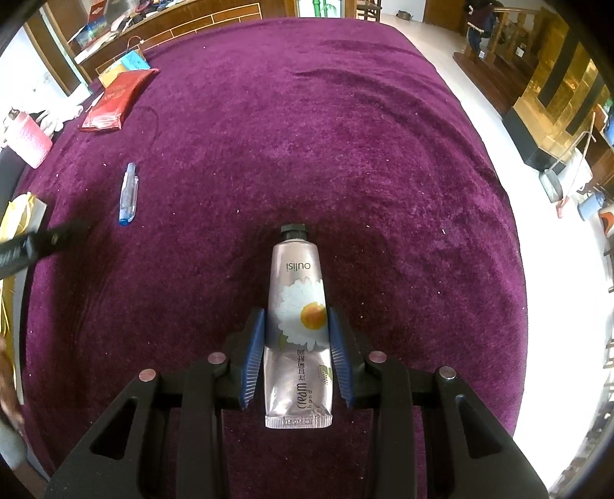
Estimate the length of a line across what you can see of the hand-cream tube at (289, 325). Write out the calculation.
Actual size ~ 2.9 cm
Opposite edges: (267, 326), (327, 325)
Apparent size = sqrt((327 - 267)**2 + (326 - 325)**2) = 60 px
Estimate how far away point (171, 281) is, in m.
0.14
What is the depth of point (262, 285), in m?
0.14
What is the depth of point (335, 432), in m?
0.10
